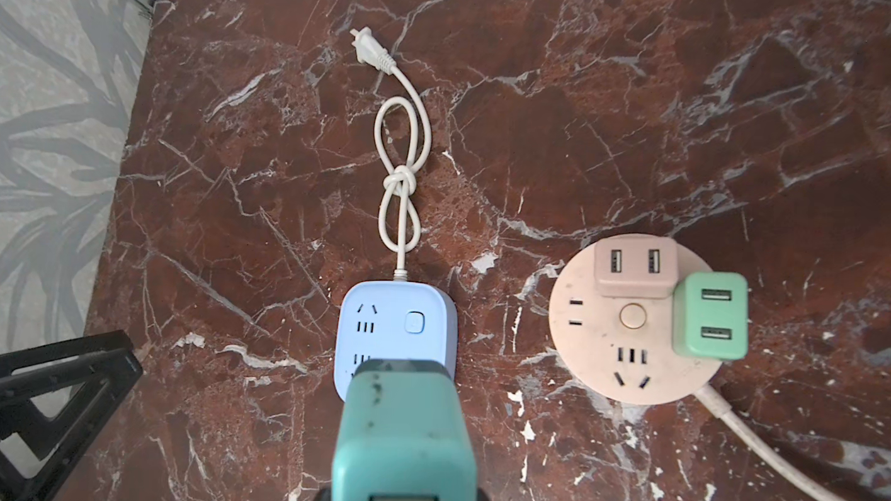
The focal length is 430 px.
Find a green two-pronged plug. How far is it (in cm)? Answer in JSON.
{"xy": [711, 294], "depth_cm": 21.5}
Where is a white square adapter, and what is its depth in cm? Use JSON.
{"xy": [396, 315], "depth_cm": 34.0}
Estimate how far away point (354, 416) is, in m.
0.085
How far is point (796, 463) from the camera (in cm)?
24.4
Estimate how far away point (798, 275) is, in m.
0.258
